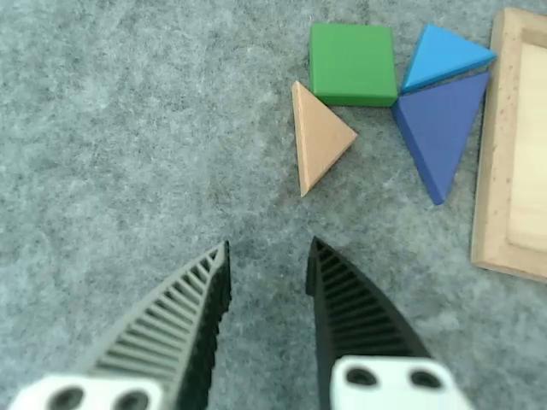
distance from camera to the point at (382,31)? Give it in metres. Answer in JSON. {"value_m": 0.167}
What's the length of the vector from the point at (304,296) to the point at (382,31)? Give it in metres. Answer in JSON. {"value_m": 0.117}
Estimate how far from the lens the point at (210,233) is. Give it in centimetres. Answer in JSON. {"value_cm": 14.9}
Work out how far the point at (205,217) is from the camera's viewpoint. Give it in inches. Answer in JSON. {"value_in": 5.9}
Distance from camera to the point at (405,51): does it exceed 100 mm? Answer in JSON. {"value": true}
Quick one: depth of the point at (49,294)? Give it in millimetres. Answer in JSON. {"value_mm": 138}
